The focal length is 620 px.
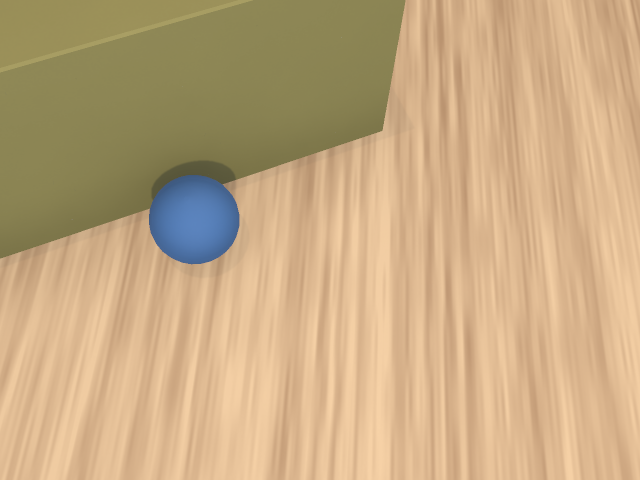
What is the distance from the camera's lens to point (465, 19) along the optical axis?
1.013 ft

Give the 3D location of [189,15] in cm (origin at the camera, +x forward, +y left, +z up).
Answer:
(18.0, 3.8, 6.6)

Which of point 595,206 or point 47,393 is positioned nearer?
point 47,393

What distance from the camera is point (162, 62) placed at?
192 mm

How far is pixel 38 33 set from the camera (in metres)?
0.18

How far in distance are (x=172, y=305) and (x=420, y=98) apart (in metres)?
0.15

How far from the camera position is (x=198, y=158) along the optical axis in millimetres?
244

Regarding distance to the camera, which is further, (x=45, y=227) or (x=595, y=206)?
(x=595, y=206)

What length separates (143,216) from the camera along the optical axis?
0.26 meters

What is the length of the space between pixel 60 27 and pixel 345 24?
0.294 feet

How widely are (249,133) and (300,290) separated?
0.215ft

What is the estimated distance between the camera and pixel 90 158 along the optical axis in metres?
0.22

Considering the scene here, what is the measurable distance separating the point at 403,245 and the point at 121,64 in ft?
0.43

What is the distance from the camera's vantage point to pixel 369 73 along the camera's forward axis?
0.24 metres

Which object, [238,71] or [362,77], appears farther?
[362,77]

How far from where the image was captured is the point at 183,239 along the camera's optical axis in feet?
0.74

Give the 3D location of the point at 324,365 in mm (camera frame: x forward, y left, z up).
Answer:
(236, -2, -48)

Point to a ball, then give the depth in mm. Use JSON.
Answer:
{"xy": [194, 219], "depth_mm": 224}
